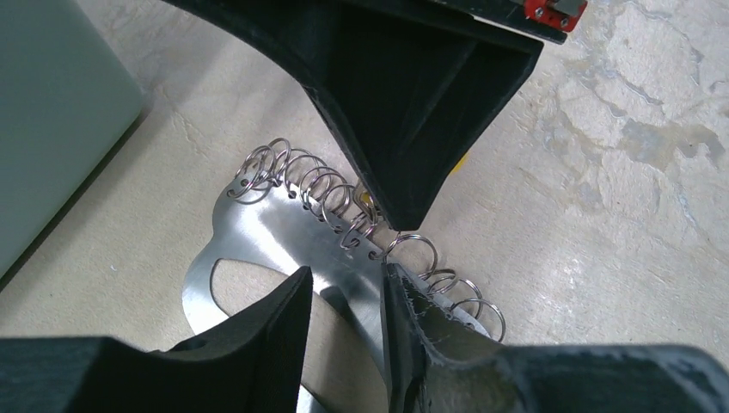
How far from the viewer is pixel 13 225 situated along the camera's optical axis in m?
0.164

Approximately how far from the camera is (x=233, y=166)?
19.4 cm

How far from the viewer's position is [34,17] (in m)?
0.138

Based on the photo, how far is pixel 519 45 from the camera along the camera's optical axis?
0.319ft

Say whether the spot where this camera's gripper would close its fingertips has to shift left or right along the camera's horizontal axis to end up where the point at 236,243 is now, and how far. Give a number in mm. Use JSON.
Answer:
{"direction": "left", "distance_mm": 56}

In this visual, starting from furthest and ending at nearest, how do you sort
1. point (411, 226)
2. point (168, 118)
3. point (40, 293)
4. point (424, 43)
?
point (168, 118) > point (40, 293) > point (411, 226) > point (424, 43)

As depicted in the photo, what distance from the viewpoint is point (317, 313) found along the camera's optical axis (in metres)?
0.163

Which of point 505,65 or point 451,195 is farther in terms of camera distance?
point 451,195

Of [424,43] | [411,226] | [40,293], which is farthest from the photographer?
[40,293]

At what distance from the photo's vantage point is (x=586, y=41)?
21.2cm

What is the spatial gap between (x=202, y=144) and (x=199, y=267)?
0.069 m

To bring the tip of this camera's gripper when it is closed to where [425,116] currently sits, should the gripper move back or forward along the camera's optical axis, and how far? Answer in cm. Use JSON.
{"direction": "back", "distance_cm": 4.0}

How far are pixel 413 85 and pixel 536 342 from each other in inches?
4.62

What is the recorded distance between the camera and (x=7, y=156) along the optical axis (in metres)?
0.150

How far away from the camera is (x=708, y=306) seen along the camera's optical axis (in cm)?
15.4

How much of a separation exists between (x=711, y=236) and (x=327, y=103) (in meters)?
0.185

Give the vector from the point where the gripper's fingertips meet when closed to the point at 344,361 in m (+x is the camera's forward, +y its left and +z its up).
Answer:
(0.006, 0.003, -0.039)

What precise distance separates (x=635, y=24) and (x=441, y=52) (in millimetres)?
193

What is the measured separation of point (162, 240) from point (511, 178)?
17.5cm

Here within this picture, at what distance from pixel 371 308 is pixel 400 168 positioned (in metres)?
0.068

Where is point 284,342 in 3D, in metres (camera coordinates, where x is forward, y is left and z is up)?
(0.094, 0.022, -0.034)

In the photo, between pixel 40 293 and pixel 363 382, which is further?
pixel 40 293

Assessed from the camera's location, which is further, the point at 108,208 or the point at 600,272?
the point at 108,208

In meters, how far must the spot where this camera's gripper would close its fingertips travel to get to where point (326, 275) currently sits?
0.024

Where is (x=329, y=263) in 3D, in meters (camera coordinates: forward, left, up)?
(0.170, 0.019, -0.025)

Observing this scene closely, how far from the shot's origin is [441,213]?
0.581 ft

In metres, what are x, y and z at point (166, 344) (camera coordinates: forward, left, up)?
(0.162, 0.090, -0.059)
